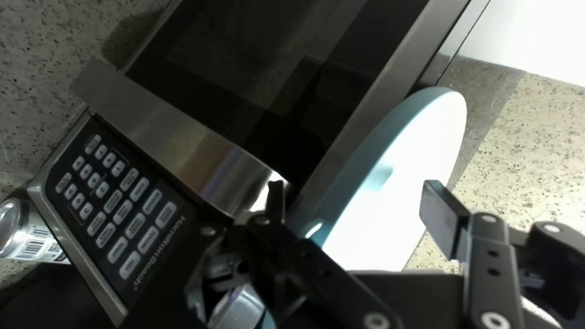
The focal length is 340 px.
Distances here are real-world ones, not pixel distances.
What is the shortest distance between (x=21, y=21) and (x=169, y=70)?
0.120 meters

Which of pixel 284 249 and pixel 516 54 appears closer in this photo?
pixel 284 249

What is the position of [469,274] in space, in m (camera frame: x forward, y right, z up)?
(0.087, 0.045, -0.028)

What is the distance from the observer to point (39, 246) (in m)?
0.300

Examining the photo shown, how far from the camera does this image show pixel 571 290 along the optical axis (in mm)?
108

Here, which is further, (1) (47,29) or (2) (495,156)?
(2) (495,156)

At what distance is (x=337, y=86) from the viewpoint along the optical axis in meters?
0.204

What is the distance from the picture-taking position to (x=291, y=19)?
0.805ft

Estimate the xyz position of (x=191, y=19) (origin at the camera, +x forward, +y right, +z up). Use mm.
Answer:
(292, -90, 127)

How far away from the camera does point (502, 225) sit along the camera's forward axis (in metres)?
0.119

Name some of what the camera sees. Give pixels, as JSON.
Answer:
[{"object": "plate", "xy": [402, 183]}]

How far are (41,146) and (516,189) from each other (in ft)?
1.863

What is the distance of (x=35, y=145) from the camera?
0.310 metres

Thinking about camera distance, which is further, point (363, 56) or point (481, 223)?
point (363, 56)

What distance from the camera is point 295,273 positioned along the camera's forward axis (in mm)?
88

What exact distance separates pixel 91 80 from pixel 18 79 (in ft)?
0.322

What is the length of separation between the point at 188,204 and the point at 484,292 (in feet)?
0.562

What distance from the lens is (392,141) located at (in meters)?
0.152
